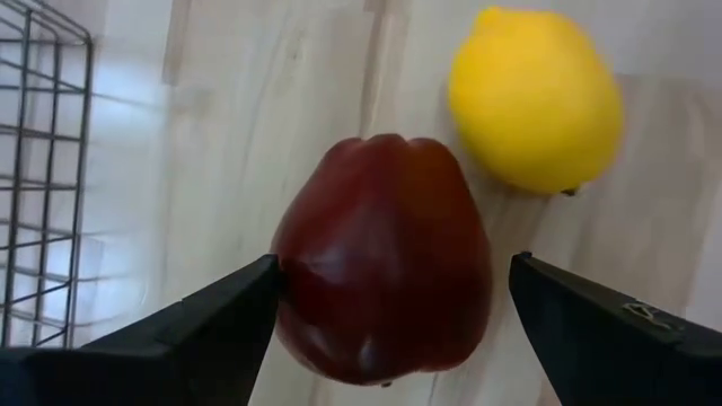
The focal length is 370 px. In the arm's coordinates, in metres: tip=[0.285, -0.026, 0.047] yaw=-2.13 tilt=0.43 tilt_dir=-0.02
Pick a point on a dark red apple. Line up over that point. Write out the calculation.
Dark red apple: pixel (381, 244)
Where the gripper would land: (397, 270)
Error right in the picture ≈ -0.003 m
Error up in the picture ≈ 0.009 m
Picture right, in the arm's axes = (cos(yaw), sin(yaw)) = (cos(-2.13), sin(-2.13)) = (-0.531, -0.848)
Picture up, in the arm's axes = (-sin(yaw), cos(yaw)) = (0.848, -0.531)
Move = error right × picture right + error up × picture up = -0.003 × (-0.531, -0.848) + 0.009 × (0.848, -0.531) = (0.009, -0.002) m
Goal = tip + move = (0.285, -0.026) + (0.009, -0.002) = (0.294, -0.028) m
Length of the move = √(0.009² + (-0.002)²) = 0.009 m
Lined up already (within 0.02 m)? 0.009 < 0.02, so yes
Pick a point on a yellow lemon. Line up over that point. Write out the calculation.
Yellow lemon: pixel (535, 99)
Where the gripper would land: (397, 270)
Error right in the picture ≈ 0.041 m
Error up in the picture ≈ 0.052 m
Picture right, in the arm's axes = (cos(yaw), sin(yaw)) = (cos(-2.13), sin(-2.13)) = (-0.531, -0.848)
Picture up, in the arm's axes = (-sin(yaw), cos(yaw)) = (0.848, -0.531)
Move = error right × picture right + error up × picture up = 0.041 × (-0.531, -0.848) + 0.052 × (0.848, -0.531) = (0.022, -0.062) m
Goal = tip + move = (0.285, -0.026) + (0.022, -0.062) = (0.307, -0.088) m
Length of the move = √(0.022² + (-0.062)²) = 0.066 m
Lined up already (within 0.02 m)? 0.066 ≥ 0.02, so no
